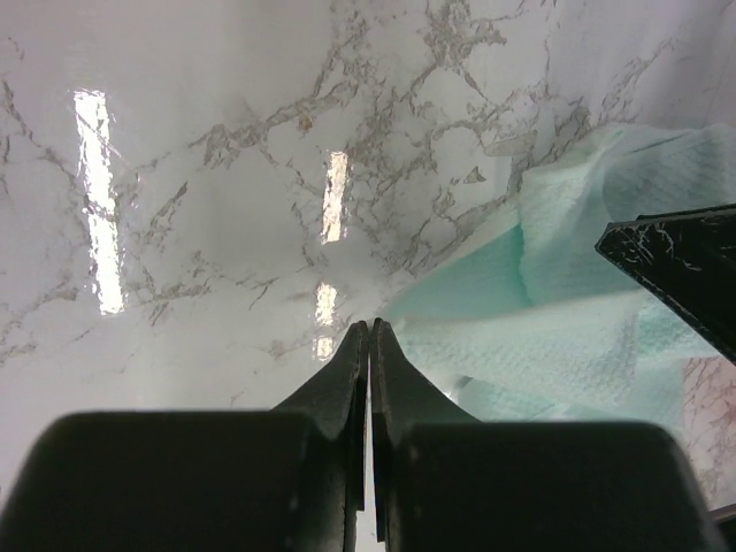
- Pixel <29, 188> to pixel <473, 438>, how far? Give it in centimeters. Round it.
- 16 centimeters.
- Need depth of pixel <597, 74> from the camera. Give it in centimeters. Round it.
- 19 centimeters.
- Is the separation between pixel <641, 160> and the camera under 50 centimeters?
- Yes.
- Determine the distance from pixel <597, 74> to pixel <529, 39>. Give it in centimeters. Round it.
- 4 centimeters.
- Could you estimate how far pixel <529, 39> is from the camera? Give it in centimeters. Round it.
- 17 centimeters.
